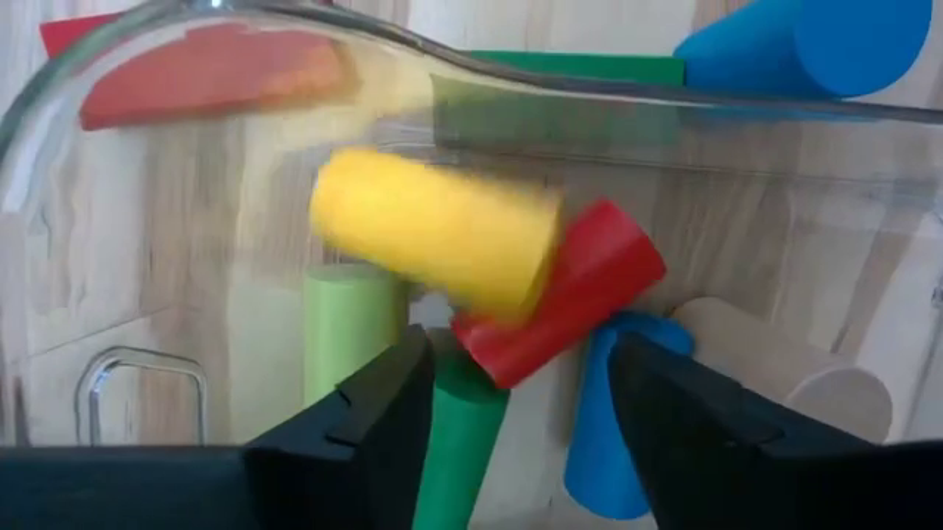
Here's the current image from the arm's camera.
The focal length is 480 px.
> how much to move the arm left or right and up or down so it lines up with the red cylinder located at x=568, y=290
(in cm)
right: 1.4 and up: 0.8
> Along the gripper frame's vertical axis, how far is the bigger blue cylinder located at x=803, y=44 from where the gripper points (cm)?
up: 6.6
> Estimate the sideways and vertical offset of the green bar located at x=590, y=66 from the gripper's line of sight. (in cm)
right: 2.3 and up: 6.4
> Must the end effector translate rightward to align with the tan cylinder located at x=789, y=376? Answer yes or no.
Yes
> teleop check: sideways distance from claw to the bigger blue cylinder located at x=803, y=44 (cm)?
right: 5.6
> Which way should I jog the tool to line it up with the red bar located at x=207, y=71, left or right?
left
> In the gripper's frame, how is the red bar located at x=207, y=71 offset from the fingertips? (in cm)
left: 8.2, up: 6.2 and forward: 4.0
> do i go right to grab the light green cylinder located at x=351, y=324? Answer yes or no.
No
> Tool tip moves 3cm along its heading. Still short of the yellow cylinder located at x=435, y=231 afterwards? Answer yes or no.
No
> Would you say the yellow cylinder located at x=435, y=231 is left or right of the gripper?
left
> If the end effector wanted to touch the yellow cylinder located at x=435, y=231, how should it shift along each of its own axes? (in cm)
left: 2.0, up: 2.4 and forward: 1.5
